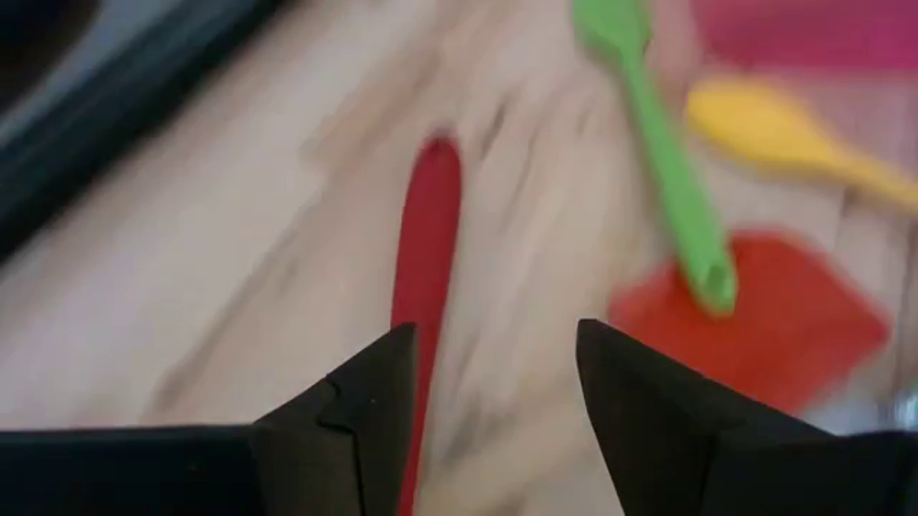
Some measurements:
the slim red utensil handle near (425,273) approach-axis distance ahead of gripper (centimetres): 7
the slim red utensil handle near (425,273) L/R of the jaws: left
